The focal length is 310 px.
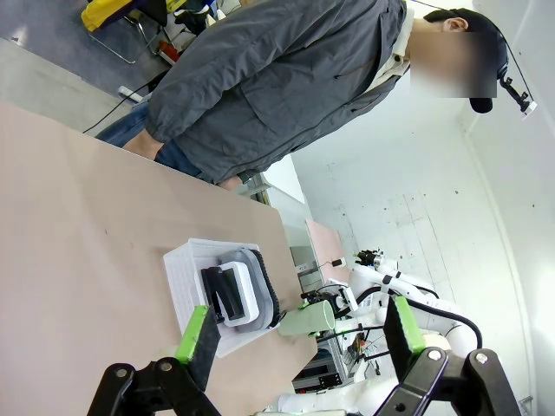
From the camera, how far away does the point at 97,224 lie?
1.459 feet

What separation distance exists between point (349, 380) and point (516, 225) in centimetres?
262.4

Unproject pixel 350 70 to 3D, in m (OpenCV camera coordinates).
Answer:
(0.145, -0.337, 0.619)

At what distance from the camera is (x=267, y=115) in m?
0.672

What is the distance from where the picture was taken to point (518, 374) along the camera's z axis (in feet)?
9.517

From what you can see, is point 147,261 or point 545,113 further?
point 545,113

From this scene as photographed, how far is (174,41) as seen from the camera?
2.883 m

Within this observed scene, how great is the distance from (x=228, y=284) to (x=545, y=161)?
115.41 inches

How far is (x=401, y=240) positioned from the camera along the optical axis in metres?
3.911

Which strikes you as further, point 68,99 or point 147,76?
point 147,76

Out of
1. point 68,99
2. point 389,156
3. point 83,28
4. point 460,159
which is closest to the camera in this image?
point 68,99

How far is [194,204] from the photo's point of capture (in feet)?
2.450

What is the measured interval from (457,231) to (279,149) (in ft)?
11.743

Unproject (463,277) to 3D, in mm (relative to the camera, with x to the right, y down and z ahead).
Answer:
(2269, 675, 3489)

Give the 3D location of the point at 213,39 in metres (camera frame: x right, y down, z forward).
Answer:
(-0.133, -0.348, 0.509)

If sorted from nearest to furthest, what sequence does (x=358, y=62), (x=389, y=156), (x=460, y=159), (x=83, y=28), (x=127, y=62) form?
(x=358, y=62) → (x=83, y=28) → (x=127, y=62) → (x=460, y=159) → (x=389, y=156)

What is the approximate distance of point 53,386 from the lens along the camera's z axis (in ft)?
0.894

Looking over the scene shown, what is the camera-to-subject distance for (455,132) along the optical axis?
372.0 cm

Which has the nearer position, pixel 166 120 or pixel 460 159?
pixel 166 120

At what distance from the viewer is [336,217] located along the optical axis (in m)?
4.337

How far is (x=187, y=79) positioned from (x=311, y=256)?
2.070m

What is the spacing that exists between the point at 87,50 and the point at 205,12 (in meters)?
1.146

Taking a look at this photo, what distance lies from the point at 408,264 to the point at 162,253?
12.370 feet
